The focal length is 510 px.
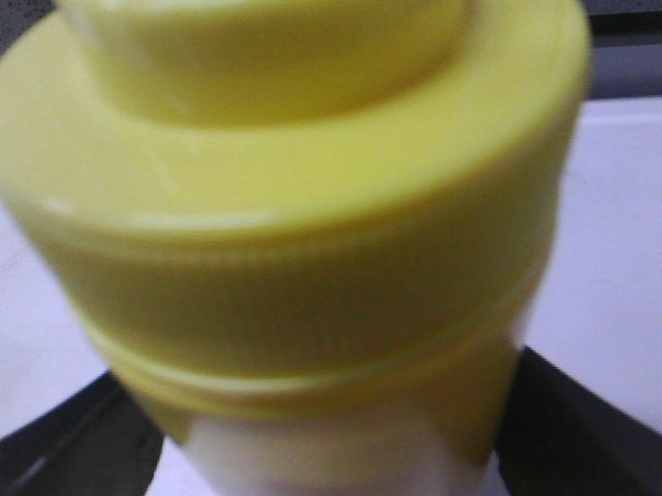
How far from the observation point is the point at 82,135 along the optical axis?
139 mm

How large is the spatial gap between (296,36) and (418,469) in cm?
10.6

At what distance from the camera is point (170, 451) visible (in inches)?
8.06

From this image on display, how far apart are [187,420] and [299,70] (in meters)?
0.090

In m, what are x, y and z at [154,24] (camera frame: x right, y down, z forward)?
(-0.038, -0.046, 0.112)

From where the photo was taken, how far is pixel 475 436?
140 millimetres

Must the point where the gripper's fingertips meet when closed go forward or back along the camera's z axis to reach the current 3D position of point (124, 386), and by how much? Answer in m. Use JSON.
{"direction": "back", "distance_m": 0.021}

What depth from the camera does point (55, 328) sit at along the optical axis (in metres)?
0.251

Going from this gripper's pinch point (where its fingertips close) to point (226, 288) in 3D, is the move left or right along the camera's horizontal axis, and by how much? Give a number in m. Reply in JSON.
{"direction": "left", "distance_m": 0.027}

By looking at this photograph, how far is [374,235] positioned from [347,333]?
0.087 feet

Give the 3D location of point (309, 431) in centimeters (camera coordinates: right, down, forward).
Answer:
(-0.4, 4.7, 12.2)

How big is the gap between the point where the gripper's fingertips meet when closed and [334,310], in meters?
0.016

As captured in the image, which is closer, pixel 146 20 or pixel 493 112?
pixel 146 20

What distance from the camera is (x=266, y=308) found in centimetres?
12.2

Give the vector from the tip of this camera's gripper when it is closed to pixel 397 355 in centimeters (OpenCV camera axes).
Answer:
(1.5, -0.1, 1.3)

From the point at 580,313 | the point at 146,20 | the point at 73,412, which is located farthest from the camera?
the point at 580,313

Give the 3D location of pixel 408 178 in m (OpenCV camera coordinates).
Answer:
(0.019, -0.014, 0.123)

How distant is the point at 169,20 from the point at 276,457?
10.2 centimetres

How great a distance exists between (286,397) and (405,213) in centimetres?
5.3

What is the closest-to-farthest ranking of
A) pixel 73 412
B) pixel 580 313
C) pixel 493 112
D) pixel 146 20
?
pixel 73 412, pixel 146 20, pixel 493 112, pixel 580 313

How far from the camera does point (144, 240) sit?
121 mm

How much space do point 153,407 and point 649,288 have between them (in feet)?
0.720

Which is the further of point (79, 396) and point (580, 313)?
point (580, 313)

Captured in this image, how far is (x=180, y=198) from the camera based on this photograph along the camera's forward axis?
0.120m

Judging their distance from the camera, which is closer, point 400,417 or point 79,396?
point 79,396

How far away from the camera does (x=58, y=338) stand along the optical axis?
0.247 m

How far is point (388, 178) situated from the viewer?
0.121 m
